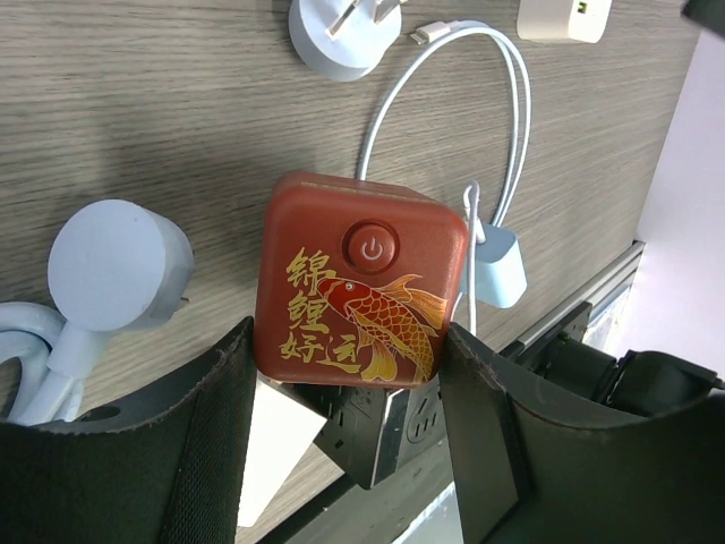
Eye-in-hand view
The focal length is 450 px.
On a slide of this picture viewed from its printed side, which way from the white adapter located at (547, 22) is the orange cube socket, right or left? Left
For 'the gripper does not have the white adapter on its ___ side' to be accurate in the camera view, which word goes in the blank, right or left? Left
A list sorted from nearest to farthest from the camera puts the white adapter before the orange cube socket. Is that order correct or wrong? Wrong
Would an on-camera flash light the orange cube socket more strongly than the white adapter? Yes
